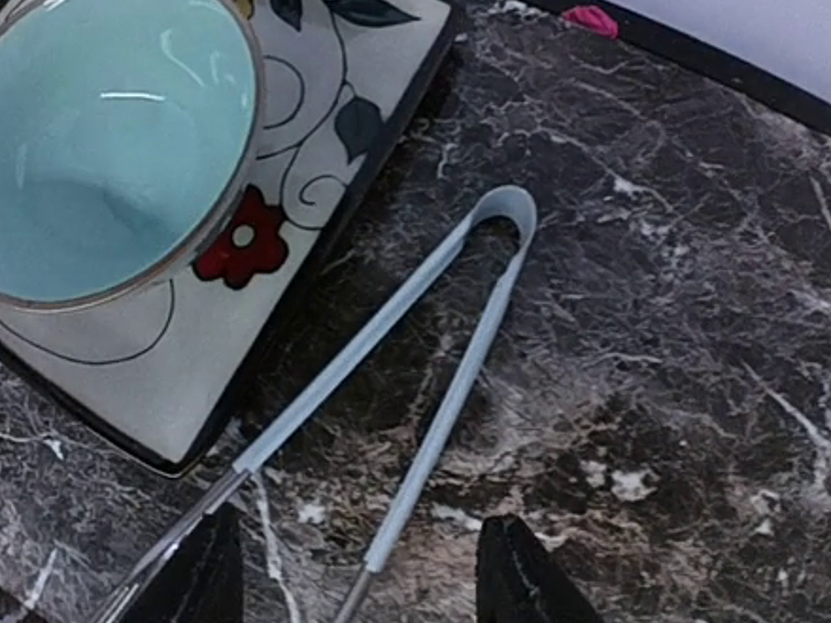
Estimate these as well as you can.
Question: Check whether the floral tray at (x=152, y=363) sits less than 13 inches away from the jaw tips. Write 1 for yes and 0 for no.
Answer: 1

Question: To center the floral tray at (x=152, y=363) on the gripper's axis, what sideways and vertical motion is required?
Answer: 2.8 inches to the left, 2.0 inches down

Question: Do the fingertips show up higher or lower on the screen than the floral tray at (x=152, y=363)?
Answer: lower

